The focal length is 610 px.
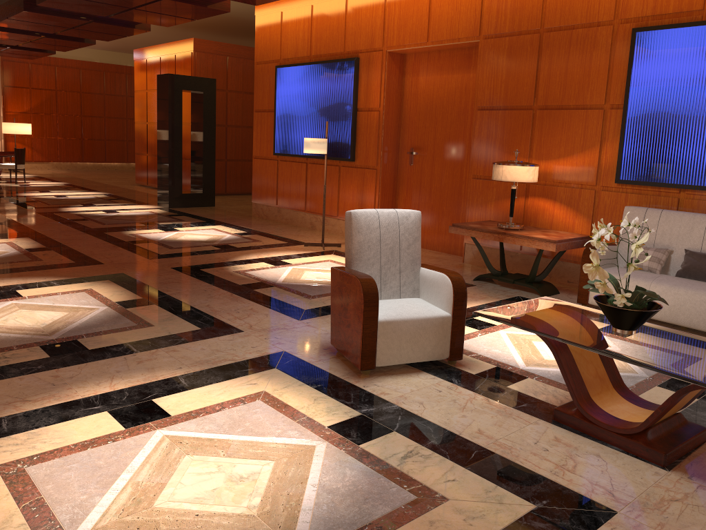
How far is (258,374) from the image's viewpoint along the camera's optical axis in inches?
145

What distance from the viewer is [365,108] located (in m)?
8.63

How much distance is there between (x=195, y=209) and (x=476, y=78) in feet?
20.5

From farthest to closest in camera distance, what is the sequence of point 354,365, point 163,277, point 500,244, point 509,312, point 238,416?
point 500,244 > point 163,277 > point 354,365 > point 509,312 > point 238,416

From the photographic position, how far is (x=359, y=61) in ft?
28.2

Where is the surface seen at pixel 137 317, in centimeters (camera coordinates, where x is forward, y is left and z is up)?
(471, 166, -59)

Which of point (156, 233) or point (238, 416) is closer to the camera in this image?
point (238, 416)

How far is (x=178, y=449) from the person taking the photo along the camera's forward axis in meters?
2.77

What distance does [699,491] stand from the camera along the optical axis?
8.62 ft

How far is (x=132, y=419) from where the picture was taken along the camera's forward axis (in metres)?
3.04

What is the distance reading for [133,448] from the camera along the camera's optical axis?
277 centimetres

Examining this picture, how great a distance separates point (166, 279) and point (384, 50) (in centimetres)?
435

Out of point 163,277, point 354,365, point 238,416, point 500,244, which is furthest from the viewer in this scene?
point 500,244

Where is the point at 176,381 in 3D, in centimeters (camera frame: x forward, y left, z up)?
(352, 102, -82)

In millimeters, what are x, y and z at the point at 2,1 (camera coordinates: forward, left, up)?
(13705, 7865, 5368)

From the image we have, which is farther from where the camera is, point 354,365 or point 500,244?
point 500,244

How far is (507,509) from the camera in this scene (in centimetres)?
243

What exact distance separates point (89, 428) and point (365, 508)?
1.42 m

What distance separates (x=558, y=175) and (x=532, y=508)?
4.62 meters

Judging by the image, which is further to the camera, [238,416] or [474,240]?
[474,240]

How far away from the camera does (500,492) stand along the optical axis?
2547mm

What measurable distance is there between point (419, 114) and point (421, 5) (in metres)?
1.39

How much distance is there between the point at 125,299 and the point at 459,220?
4.39 meters
